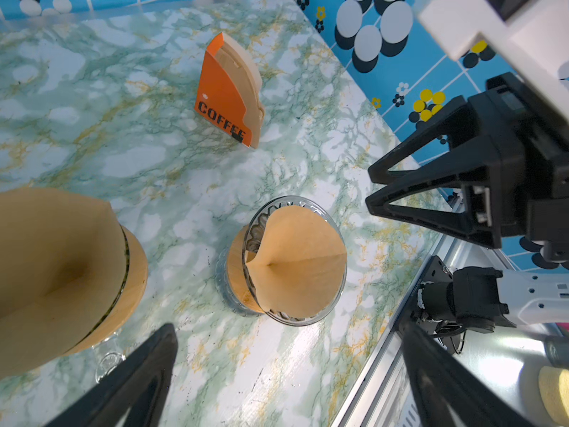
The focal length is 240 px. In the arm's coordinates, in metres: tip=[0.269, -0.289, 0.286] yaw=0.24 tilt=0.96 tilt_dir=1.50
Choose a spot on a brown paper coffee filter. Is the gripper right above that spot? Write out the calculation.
Brown paper coffee filter: pixel (30, 258)
Where the gripper would land: (205, 321)
Error right in the picture ≈ -0.136 m
Error up in the picture ≈ 0.042 m
Picture right, in the arm's axes = (cos(yaw), sin(yaw)) = (cos(0.24), sin(0.24)) = (0.971, 0.238)
Picture up, in the arm's axes = (-sin(yaw), cos(yaw)) = (-0.238, 0.971)
Move = error right × picture right + error up × picture up = -0.136 × (0.971, 0.238) + 0.042 × (-0.238, 0.971) = (-0.142, 0.008) m
New position = tip + move = (0.269, -0.289) + (-0.142, 0.008) = (0.127, -0.281) m
Length of the move = √((-0.142)² + 0.008²) = 0.142 m
Lined up (within 0.02 m)? 0.142 ≥ 0.02, so no
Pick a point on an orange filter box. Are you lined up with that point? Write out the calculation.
Orange filter box: pixel (227, 103)
Where the gripper would land: (205, 321)
Error right in the picture ≈ -0.012 m (measured parallel to the ground, though from here the point appears right of the landing spot)
Error up in the picture ≈ 0.291 m
Picture right, in the arm's axes = (cos(yaw), sin(yaw)) = (cos(0.24), sin(0.24)) = (0.971, 0.238)
Picture up, in the arm's axes = (-sin(yaw), cos(yaw)) = (-0.238, 0.971)
Move = error right × picture right + error up × picture up = -0.012 × (0.971, 0.238) + 0.291 × (-0.238, 0.971) = (-0.081, 0.280) m
New position = tip + move = (0.269, -0.289) + (-0.081, 0.280) = (0.188, -0.009) m
Length of the move = √((-0.081)² + 0.280²) = 0.291 m
Lined up (within 0.02 m)? 0.291 ≥ 0.02, so no
